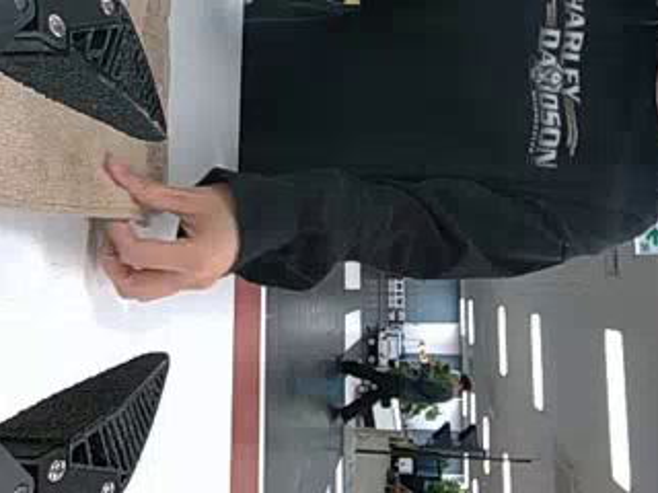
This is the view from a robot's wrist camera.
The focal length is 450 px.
- Is the distance from the camera to the spot at (566,383) greater than the distance to the spot at (648,434)?
- Yes
- Is the distance from the camera to the spot at (227,87) greater than the distance to the spot at (628,395)?
- No
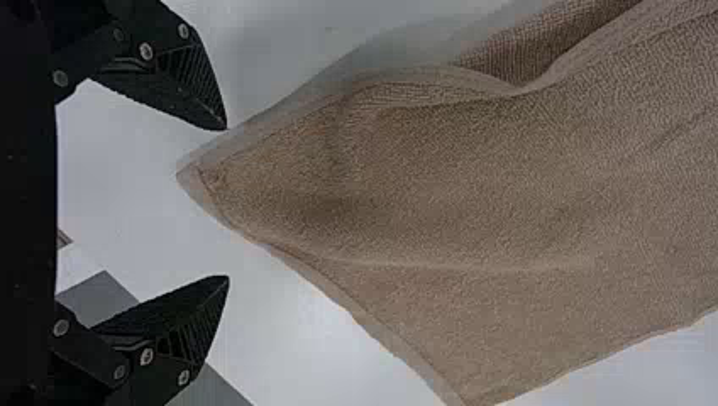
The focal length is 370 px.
- Is the distance from the camera to the spot at (515,388) greater than the distance to the spot at (674,305)?
- Yes
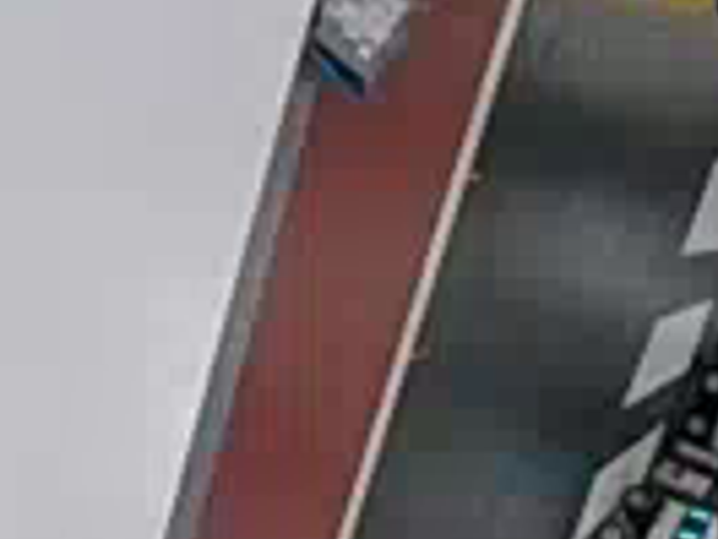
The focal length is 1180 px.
- Is the distance from the camera to the spot at (24,481) greater than the distance to the spot at (557,307)?
- No
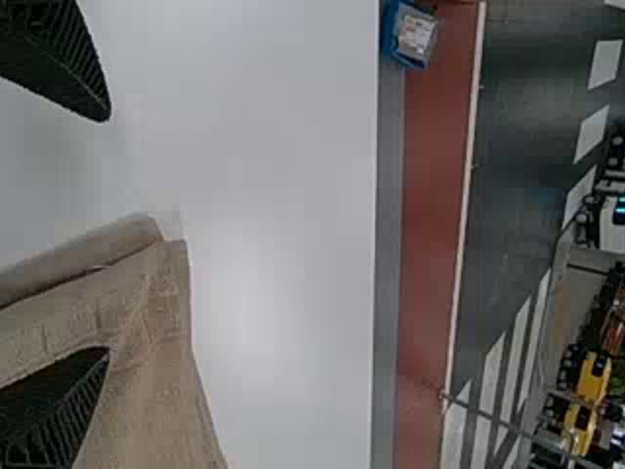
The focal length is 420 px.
- Is the distance from the camera to the spot at (350,253) greater than the distance to the spot at (262,98)?
- Yes
